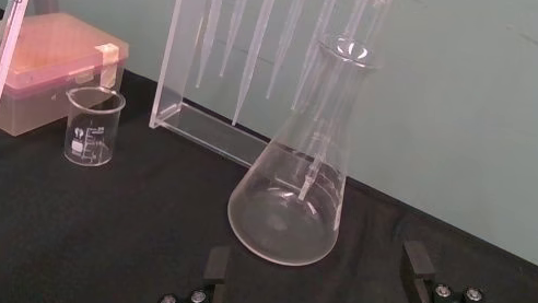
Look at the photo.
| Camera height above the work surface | 0.227 m |
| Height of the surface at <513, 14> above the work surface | 0.176 m |
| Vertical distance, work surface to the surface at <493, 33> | 0.145 m |
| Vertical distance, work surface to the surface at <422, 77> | 0.051 m |
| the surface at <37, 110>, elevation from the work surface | 0.019 m |
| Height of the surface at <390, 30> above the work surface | 0.094 m |
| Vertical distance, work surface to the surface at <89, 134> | 0.028 m |
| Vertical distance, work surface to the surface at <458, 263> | 0.000 m |
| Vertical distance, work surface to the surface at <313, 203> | 0.035 m |
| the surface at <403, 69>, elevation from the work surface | 0.051 m |
